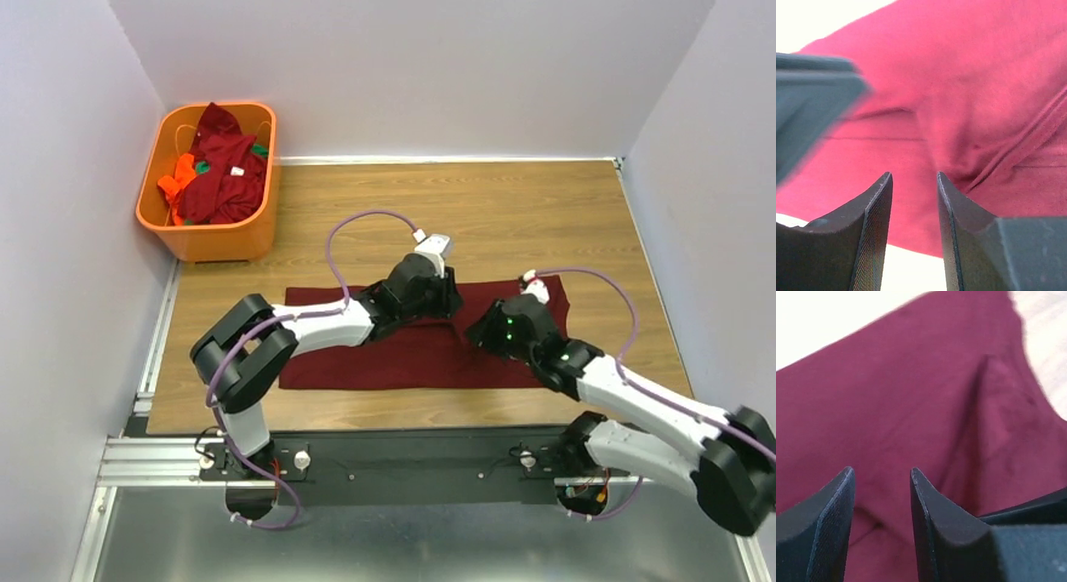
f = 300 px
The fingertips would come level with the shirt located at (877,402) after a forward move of 8.9 cm.
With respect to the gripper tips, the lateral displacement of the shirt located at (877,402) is 0.6 cm to the left.
